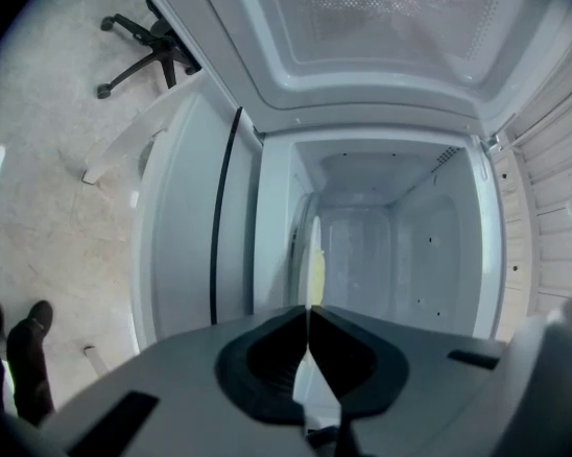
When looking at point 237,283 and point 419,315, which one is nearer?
point 237,283

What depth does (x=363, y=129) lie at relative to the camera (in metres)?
0.112

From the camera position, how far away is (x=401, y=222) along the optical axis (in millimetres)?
260

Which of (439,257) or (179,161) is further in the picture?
(439,257)

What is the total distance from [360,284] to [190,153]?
366mm

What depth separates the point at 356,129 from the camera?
0.114m

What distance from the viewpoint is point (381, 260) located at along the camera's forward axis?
305 mm

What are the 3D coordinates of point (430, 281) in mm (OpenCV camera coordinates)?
(209, 79, 165)

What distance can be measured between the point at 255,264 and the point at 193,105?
12.7 cm

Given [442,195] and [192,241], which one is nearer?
[192,241]

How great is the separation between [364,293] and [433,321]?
0.170 m

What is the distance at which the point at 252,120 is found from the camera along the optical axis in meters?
0.121

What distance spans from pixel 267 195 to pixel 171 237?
0.249 ft

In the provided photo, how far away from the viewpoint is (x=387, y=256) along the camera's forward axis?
301mm

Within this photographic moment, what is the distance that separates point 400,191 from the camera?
218 mm

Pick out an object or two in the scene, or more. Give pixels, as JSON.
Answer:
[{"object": "plate", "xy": [311, 266]}]

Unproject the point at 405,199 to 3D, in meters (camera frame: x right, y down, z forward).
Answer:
(0.211, -0.052, 0.228)

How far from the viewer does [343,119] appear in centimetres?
10.8
